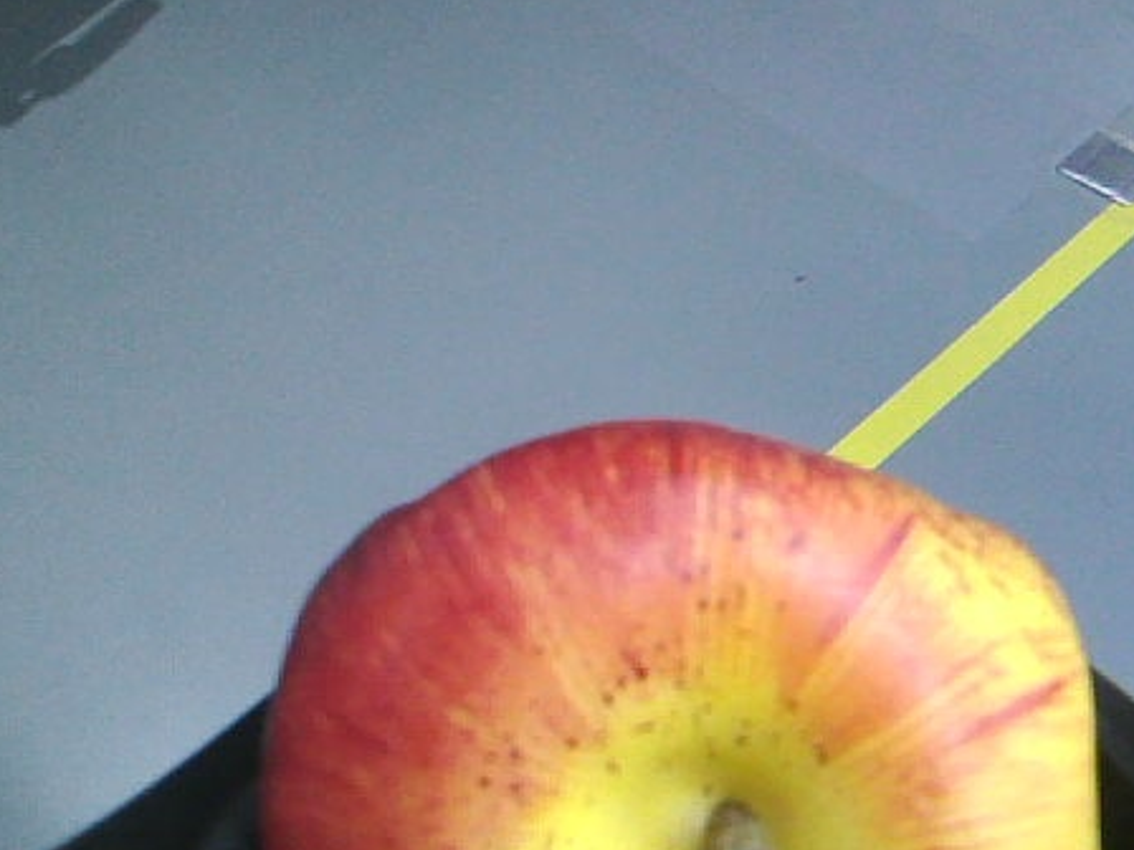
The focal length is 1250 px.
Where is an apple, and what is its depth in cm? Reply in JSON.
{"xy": [679, 757], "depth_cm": 9.2}
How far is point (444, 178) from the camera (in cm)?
178.5
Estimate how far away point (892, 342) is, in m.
1.57
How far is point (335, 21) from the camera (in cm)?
202.4
